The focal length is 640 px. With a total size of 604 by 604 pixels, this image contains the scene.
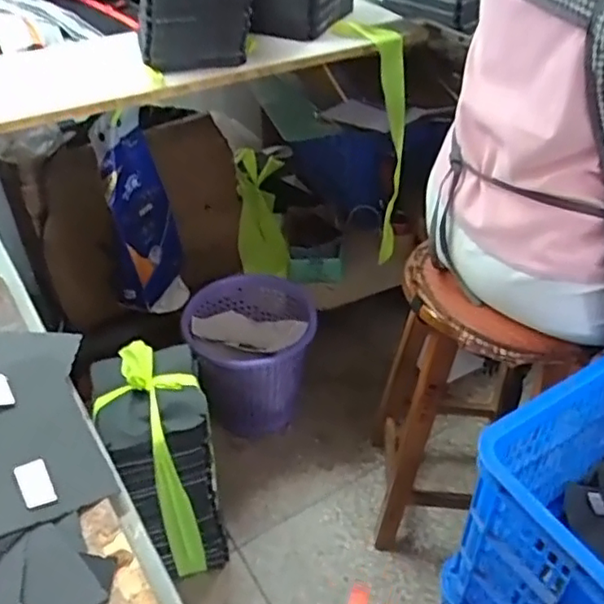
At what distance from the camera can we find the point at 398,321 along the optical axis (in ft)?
5.50

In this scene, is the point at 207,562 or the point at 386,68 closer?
the point at 207,562

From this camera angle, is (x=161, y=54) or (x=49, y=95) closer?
(x=161, y=54)

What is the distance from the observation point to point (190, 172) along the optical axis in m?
1.80

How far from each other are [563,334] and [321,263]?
2.725ft

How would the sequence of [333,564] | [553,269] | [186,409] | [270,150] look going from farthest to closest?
[270,150] > [333,564] > [186,409] > [553,269]

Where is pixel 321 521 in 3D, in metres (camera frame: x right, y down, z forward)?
(0.039, 0.451, 1.316)

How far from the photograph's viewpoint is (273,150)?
2325mm

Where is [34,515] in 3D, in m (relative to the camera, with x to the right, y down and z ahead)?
(-0.187, 0.150, 0.448)

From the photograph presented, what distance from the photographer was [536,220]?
2.452 feet

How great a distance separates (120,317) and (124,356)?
70.3cm

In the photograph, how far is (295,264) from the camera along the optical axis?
1601 millimetres

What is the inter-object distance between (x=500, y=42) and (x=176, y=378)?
688 mm

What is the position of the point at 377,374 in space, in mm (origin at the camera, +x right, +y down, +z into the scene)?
(198, 189, 1681)

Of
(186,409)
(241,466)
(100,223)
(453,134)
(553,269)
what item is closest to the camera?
(553,269)

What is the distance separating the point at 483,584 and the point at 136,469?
534 millimetres

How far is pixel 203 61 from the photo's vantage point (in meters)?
1.19

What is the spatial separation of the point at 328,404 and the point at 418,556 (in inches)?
16.24

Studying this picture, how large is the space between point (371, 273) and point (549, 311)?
32.23 inches

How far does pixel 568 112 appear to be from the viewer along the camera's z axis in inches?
25.22

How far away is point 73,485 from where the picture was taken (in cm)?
47.5

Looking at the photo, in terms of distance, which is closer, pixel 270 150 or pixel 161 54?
pixel 161 54

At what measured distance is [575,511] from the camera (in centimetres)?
94.1
